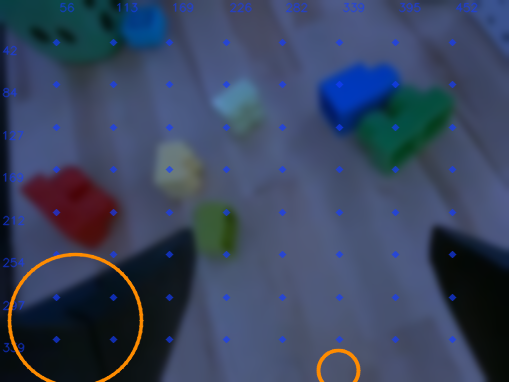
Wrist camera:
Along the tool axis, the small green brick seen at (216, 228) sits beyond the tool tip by 4 inches.
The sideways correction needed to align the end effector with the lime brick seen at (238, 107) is 2 inches to the left.
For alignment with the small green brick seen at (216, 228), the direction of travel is left.
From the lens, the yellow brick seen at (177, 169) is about 10 inches away.
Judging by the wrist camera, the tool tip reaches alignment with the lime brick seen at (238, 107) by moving up.
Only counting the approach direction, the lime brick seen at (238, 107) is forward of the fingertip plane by 7 inches.
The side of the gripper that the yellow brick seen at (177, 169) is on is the left.
